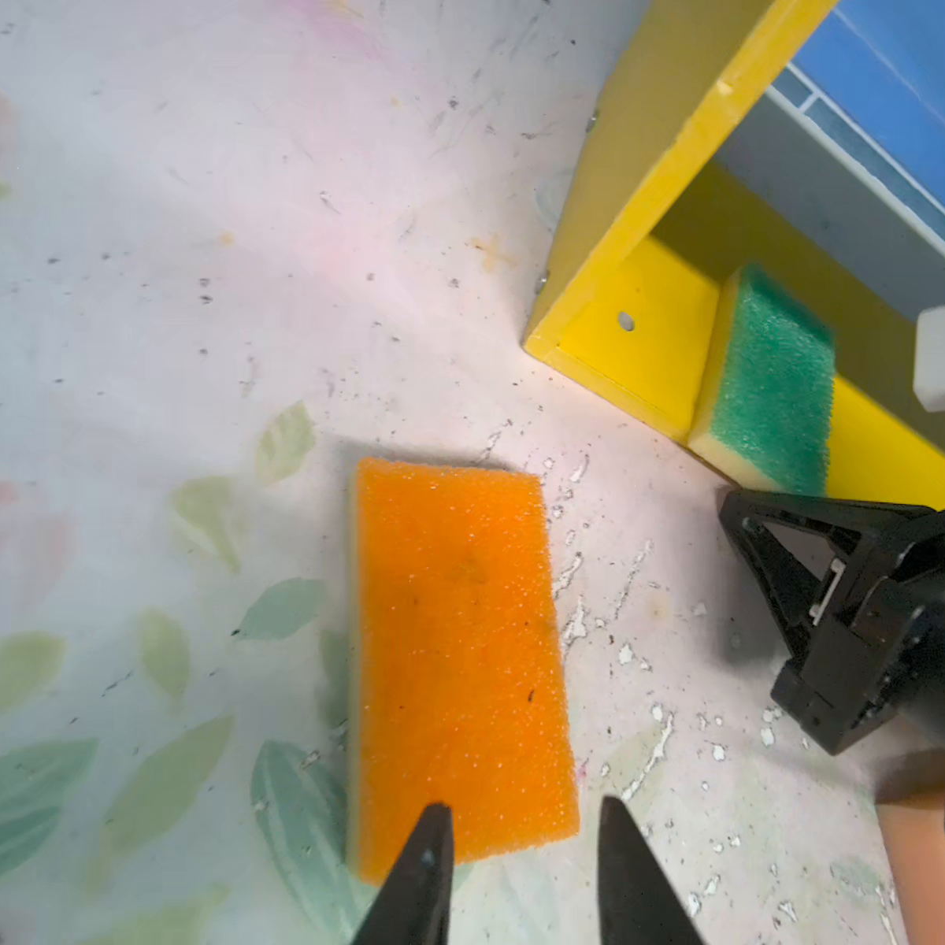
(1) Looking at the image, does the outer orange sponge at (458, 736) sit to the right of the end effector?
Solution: no
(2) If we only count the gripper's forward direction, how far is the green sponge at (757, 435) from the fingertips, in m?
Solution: 0.174 m
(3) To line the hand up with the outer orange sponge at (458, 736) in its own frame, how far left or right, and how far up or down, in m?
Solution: left 0.018 m, then down 0.043 m
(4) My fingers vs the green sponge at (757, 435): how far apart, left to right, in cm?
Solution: right 11.4 cm
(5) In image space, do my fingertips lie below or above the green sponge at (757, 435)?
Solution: below
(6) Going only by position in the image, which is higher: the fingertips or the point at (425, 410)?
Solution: the point at (425, 410)
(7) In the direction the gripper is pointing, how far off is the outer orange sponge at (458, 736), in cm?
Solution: 5.8 cm
